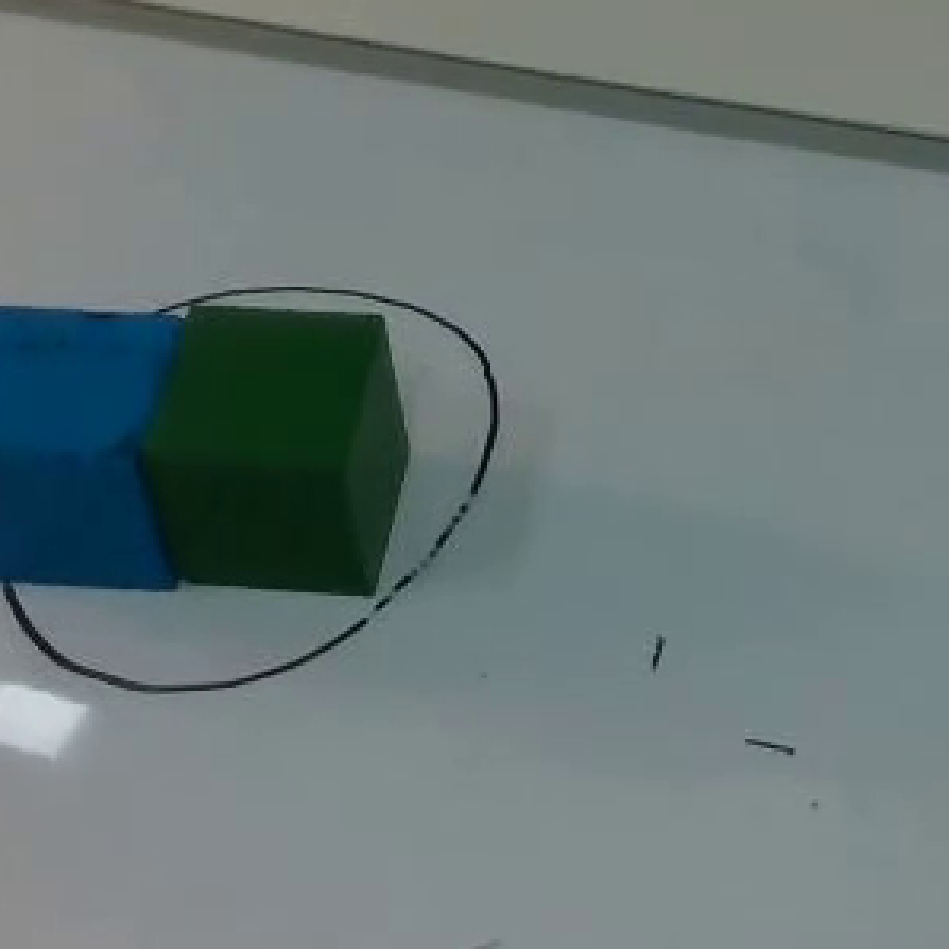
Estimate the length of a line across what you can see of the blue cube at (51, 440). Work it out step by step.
Actual span: about 6.5 cm
Edge pixels: (50, 580), (53, 309)
Span in pixels = sqrt((53 - 50)^2 + (580 - 309)^2) = 271 px
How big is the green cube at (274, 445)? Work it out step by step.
Actual span: about 6.6 cm
Edge pixels: (264, 588), (284, 311)
Span in pixels = sqrt((284 - 264)^2 + (588 - 311)^2) = 278 px
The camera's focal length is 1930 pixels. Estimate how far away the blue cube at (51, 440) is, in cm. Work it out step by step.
Distance = focal length * actual span / span in pixels = 1930 * 6.5 / 271 = 46.3 cm
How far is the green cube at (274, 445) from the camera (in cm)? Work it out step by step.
Distance = focal length * actual span / span in pixels = 1930 * 6.6 / 278 = 45.8 cm
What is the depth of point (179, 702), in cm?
45.1
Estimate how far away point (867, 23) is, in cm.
62.4
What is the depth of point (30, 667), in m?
0.46
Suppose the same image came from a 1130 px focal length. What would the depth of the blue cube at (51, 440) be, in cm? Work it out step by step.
Distance = focal length * actual span / span in pixels = 1130 * 6.5 / 271 = 27.1 cm
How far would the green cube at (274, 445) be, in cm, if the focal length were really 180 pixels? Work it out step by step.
Distance = focal length * actual span / span in pixels = 180 * 6.6 / 278 = 4.3 cm
